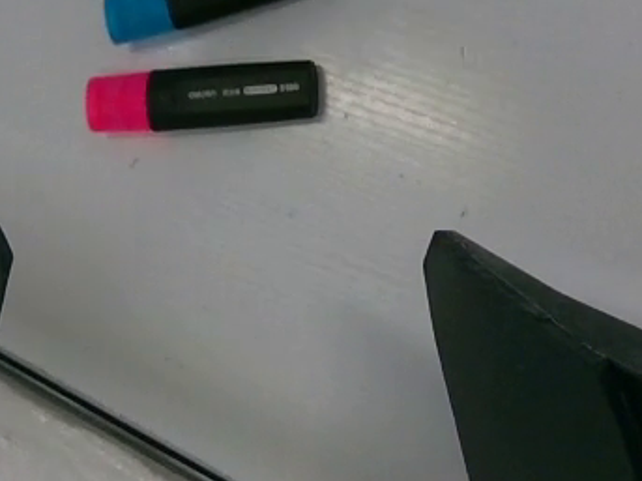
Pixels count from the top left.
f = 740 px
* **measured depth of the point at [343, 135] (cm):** 30
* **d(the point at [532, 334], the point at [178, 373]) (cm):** 24
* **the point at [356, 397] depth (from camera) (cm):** 30
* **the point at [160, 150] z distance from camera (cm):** 32
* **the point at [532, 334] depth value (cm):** 10
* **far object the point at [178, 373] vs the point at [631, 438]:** point at [178, 373]
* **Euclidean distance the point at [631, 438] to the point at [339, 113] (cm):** 23
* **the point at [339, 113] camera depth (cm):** 30
